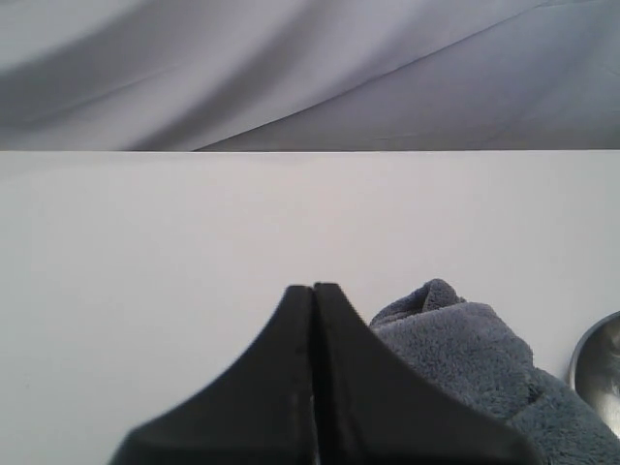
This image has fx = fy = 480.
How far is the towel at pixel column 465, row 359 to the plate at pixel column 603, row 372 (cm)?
15.1 centimetres.
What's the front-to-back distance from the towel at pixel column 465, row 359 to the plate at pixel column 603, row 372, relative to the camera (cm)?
8.4 centimetres.
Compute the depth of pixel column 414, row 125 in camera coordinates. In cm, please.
111.1 centimetres.
